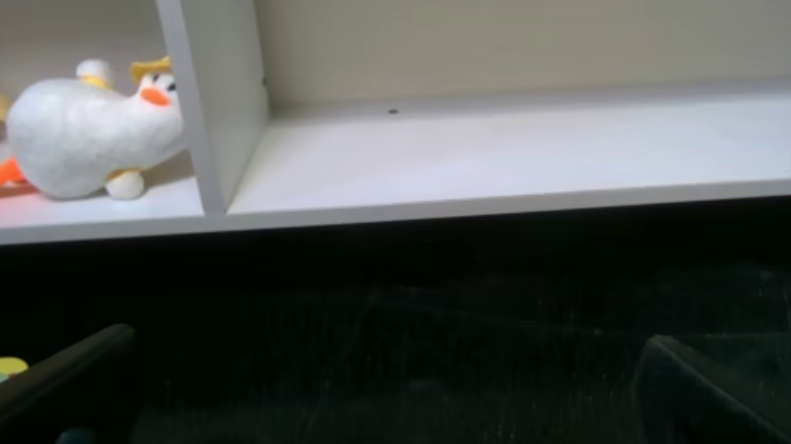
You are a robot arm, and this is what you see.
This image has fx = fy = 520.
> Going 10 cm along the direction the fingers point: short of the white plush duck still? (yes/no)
yes
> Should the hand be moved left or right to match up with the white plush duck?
left
